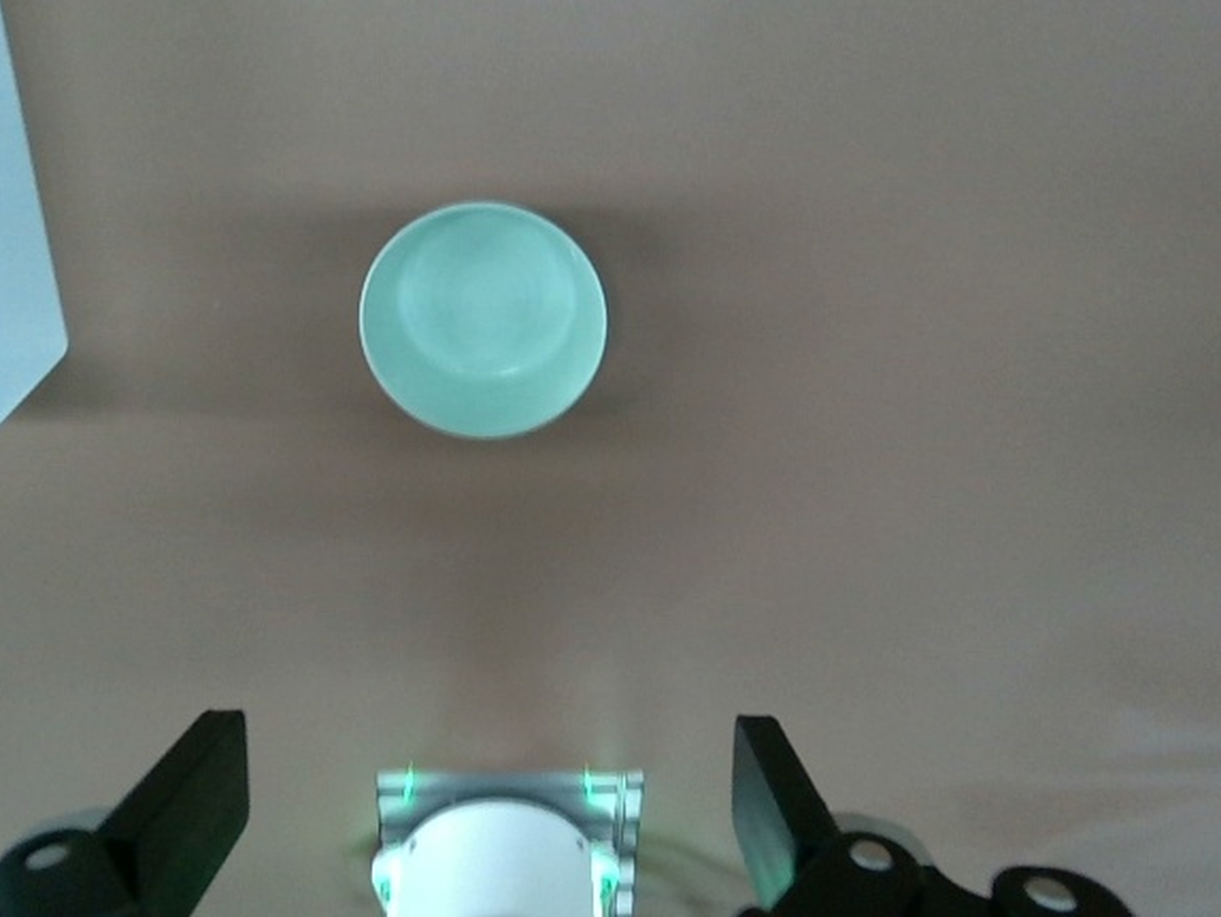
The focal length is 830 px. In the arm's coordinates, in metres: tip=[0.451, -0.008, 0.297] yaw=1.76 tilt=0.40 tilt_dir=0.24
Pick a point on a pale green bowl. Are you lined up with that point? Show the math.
Pale green bowl: pixel (481, 301)
Spot straight below the gripper: (511, 267)
Offset right in the picture ≈ -0.017 m
Offset up in the picture ≈ -0.018 m
Picture right, in the arm's axes = (cos(yaw), sin(yaw)) = (cos(1.76), sin(1.76)) = (-0.188, 0.982)
Picture up, in the arm's axes = (-sin(yaw), cos(yaw)) = (-0.982, -0.188)
Move = offset right * picture right + offset up * picture up = -0.017 * (-0.188, 0.982) + (-0.018) * (-0.982, -0.188) = (0.021, -0.013) m
New position = tip + move = (0.451, -0.008) + (0.021, -0.013) = (0.472, -0.021) m
Distance to move = sqrt(0.021^2 + (-0.013)^2) = 0.025 m
Lined up (within 0.02 m)? 0.025 >= 0.02, so no
